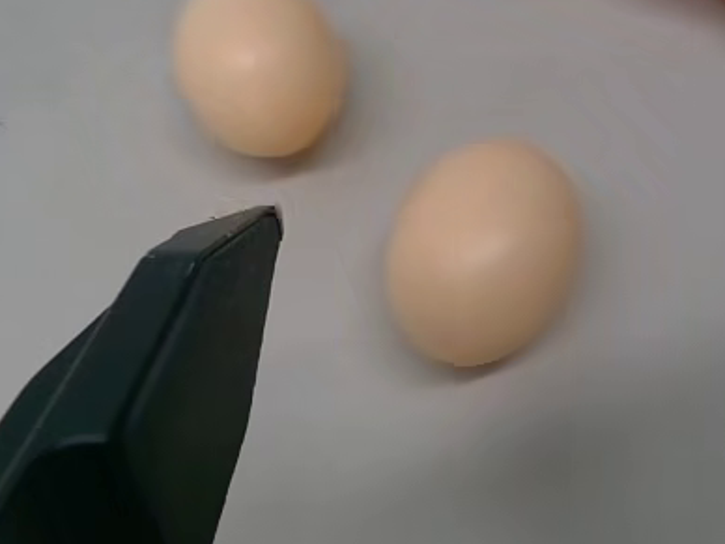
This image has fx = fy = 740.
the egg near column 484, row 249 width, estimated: 3.8 centimeters
